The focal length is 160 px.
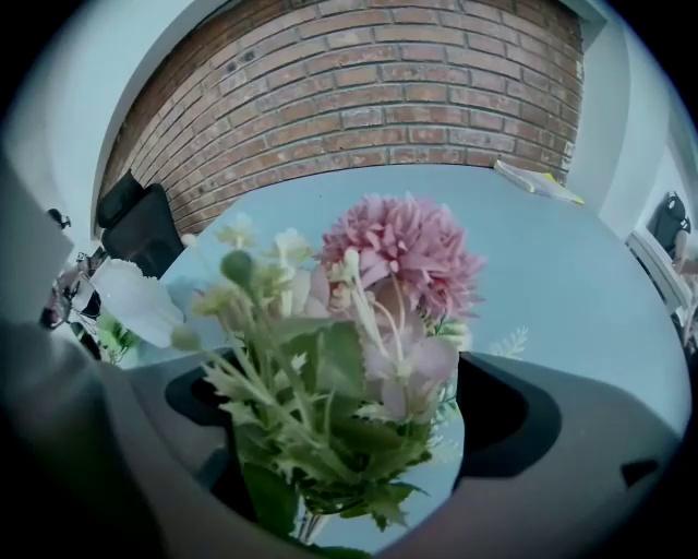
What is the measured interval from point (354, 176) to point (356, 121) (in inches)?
6.67

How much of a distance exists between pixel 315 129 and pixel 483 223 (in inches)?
19.69

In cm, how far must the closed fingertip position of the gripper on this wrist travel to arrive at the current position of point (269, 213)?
34.9

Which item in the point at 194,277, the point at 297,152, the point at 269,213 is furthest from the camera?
the point at 297,152

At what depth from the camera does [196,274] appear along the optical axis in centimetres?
24.3

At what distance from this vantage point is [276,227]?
0.289 m

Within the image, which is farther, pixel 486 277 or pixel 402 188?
pixel 402 188

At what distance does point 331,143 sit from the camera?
1.383 feet

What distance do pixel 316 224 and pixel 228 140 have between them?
559 millimetres

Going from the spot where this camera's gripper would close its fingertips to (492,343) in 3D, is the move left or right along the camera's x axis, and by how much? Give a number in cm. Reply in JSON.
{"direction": "right", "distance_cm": 12.5}

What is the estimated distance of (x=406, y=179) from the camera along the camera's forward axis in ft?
1.125

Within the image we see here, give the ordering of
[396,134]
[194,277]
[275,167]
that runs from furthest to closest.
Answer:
[275,167], [396,134], [194,277]

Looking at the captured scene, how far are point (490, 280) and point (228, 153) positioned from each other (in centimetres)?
80.1

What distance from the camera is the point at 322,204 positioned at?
0.316 meters

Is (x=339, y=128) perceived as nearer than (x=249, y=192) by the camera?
Yes

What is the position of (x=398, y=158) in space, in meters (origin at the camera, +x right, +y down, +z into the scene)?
(0.156, -0.350, 0.428)

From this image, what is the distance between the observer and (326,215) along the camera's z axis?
0.280 metres

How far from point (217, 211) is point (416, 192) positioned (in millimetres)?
849

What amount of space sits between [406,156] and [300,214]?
37.7 cm

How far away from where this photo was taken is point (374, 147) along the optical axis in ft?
1.366

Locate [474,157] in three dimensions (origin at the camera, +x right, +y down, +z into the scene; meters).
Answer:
(0.394, -0.359, 0.367)

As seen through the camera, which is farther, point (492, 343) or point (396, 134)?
point (396, 134)

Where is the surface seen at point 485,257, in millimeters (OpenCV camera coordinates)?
(162, -20, 159)

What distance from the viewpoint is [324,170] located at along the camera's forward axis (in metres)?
0.489

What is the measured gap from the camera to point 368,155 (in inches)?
17.17

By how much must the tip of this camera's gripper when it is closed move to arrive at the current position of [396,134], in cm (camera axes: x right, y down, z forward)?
(14.8, -45.1, 27.1)
